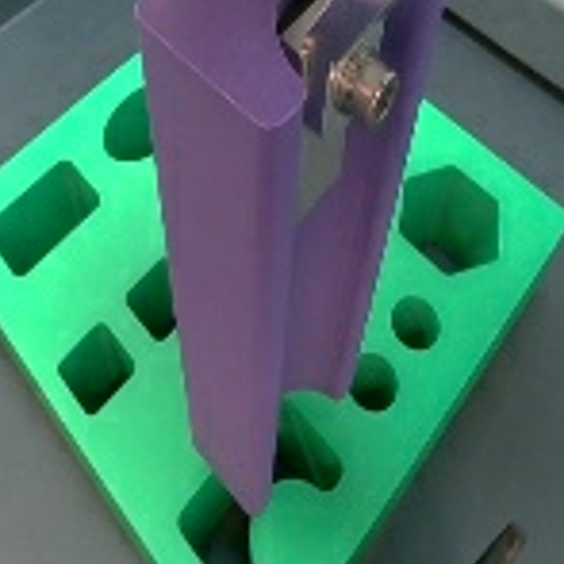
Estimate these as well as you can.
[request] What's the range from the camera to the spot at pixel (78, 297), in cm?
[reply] The camera is 27.4 cm from the spot at pixel (78, 297).
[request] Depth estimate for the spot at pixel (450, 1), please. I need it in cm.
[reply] Estimated at 43.9 cm.
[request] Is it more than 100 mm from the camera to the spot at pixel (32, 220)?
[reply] yes
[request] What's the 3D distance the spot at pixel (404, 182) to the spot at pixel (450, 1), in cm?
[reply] The distance is about 17.7 cm.
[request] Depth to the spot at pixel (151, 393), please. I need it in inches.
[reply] The spot at pixel (151, 393) sits about 10.1 in away.
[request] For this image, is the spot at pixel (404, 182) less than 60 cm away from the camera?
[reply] yes
